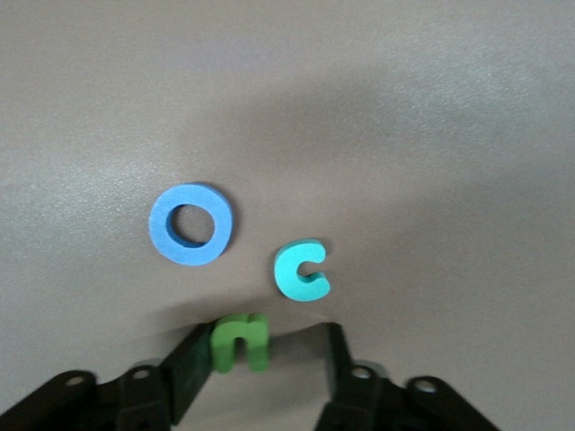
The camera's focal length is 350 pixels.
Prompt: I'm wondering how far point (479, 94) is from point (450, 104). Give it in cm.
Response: 1.2

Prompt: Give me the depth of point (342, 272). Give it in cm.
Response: 14.9

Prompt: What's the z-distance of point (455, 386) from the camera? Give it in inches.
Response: 6.4

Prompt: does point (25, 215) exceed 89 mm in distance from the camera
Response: yes

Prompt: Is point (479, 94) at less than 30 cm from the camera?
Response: yes

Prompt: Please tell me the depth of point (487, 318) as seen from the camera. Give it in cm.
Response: 15.6

